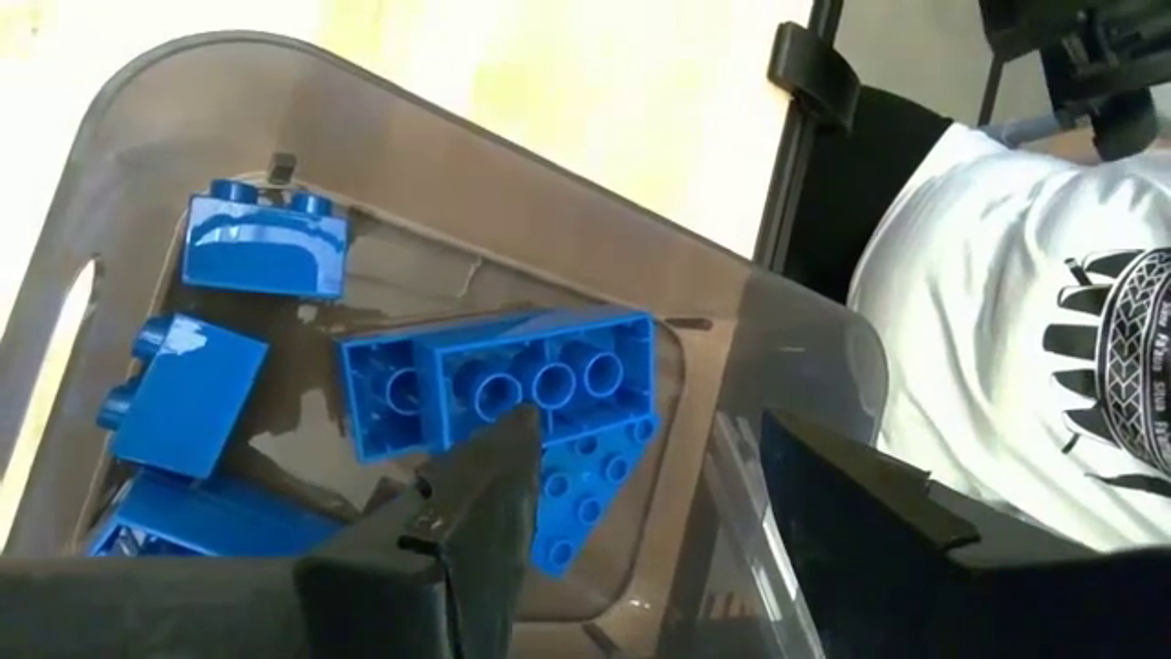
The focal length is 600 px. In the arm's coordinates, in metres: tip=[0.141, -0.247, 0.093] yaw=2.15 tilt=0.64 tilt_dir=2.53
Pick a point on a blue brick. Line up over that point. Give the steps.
Blue brick: at (562, 359)
Going straight down, the gripper lands at: (513, 388)
Gap right in the picture ~ 0.016 m
Gap up in the picture ~ 0.006 m
Picture right, in the arm's axes = (cos(yaw), sin(yaw)) = (cos(2.15), sin(2.15)) = (-0.547, 0.837)
Picture up, in the arm's axes = (-sin(yaw), cos(yaw)) = (-0.837, -0.547)
Move = gap right * picture right + gap up * picture up = 0.016 * (-0.547, 0.837) + 0.006 * (-0.837, -0.547) = (-0.014, 0.010) m
Goal = tip + move = (0.141, -0.247) + (-0.014, 0.010) = (0.127, -0.237) m
Distance to move = sqrt((-0.014)**2 + 0.010**2) = 0.017 m
Lined up before the move (within 0.02 m)? 0.017 < 0.02, so yes
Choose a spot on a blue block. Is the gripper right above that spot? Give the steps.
Blue block: at (258, 248)
Going straight down, the gripper lands at: (513, 388)
Gap right in the picture ~ -0.055 m
Gap up in the picture ~ 0.036 m
Picture right, in the arm's axes = (cos(yaw), sin(yaw)) = (cos(2.15), sin(2.15)) = (-0.547, 0.837)
Picture up, in the arm's axes = (-sin(yaw), cos(yaw)) = (-0.837, -0.547)
Move = gap right * picture right + gap up * picture up = -0.055 * (-0.547, 0.837) + 0.036 * (-0.837, -0.547) = (0.000, -0.066) m
Goal = tip + move = (0.141, -0.247) + (0.000, -0.066) = (0.141, -0.313) m
Distance to move = sqrt(0.000**2 + (-0.066)**2) = 0.066 m
Lined up (within 0.02 m)? 0.066 >= 0.02, so no
